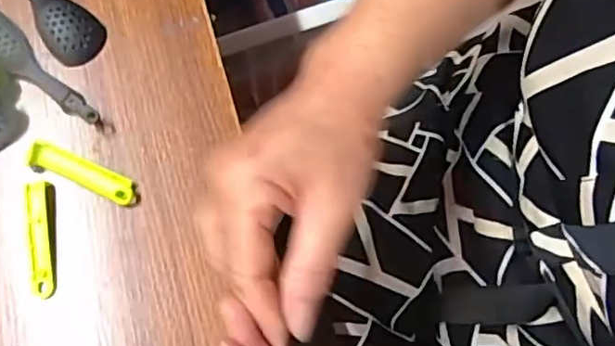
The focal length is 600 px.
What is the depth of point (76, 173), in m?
0.40
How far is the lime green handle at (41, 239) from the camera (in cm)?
39.3
